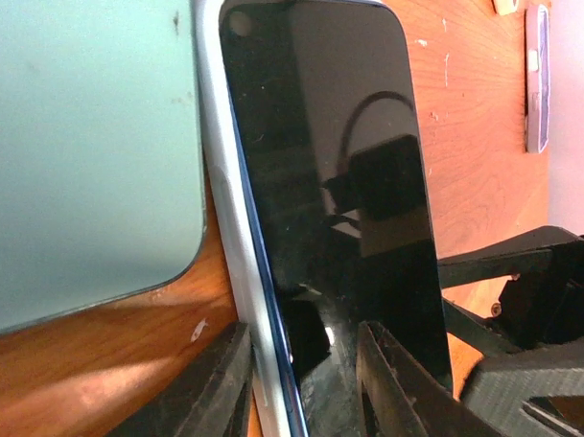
[request] Along the approach axis only, how far from the fingertips to the white phone case at pixel <221, 218>?
[reply] Roughly 0.6 centimetres
[request] Looking through the wrist camera, do I go up or down to face the white phone case at pixel <221, 218> head-on?
[reply] Up
[request] Find the left/right offset of the white phone case at pixel <221, 218> relative to the tips of the gripper.
[reply] Left by 1.9 centimetres
